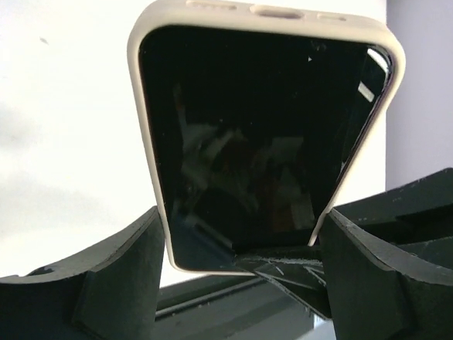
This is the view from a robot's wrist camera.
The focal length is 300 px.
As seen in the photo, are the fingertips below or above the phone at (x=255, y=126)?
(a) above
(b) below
(b) below
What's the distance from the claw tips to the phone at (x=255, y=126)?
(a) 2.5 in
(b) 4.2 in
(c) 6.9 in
(a) 2.5 in
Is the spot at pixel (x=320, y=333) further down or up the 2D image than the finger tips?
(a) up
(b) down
(b) down
